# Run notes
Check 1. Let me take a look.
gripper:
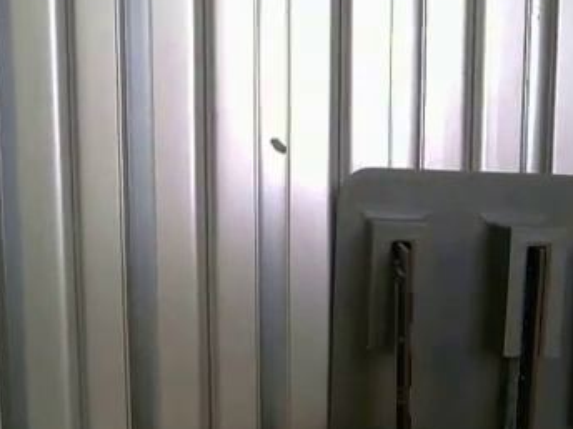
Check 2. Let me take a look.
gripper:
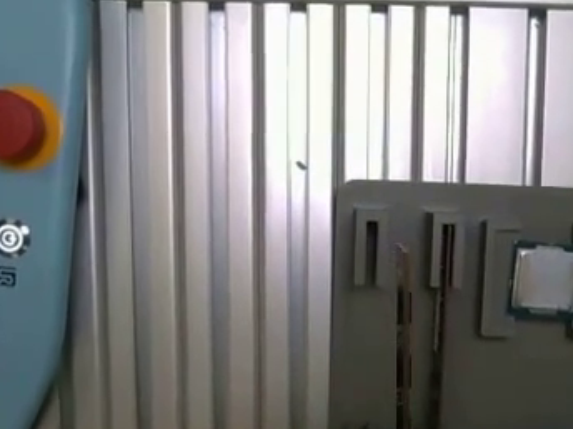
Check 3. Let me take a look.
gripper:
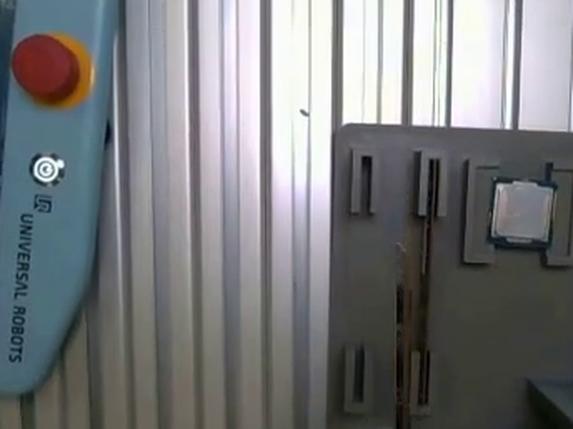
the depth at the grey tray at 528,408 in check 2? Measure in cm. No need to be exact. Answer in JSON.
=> {"answer_cm": 32}
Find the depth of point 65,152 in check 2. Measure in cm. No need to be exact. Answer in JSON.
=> {"answer_cm": 31}
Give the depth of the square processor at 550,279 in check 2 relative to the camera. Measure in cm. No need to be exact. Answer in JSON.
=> {"answer_cm": 31}
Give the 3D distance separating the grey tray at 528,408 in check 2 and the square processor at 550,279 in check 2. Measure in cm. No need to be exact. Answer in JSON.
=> {"answer_cm": 7}
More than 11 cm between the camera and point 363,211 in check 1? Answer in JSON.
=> {"answer": true}
